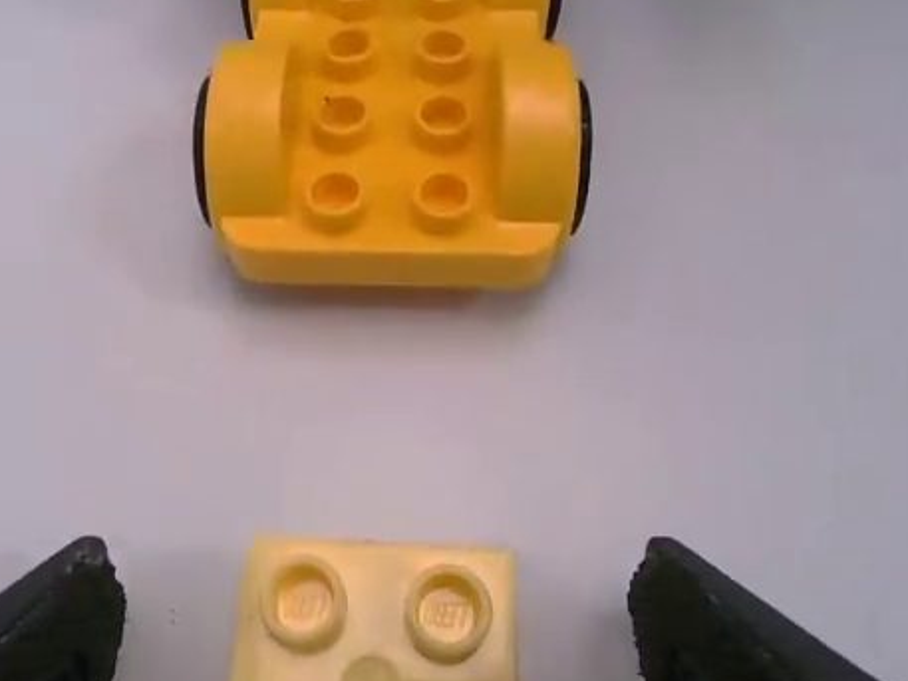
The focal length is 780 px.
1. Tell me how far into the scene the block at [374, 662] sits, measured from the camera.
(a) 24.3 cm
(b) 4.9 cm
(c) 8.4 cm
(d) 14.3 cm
(c) 8.4 cm
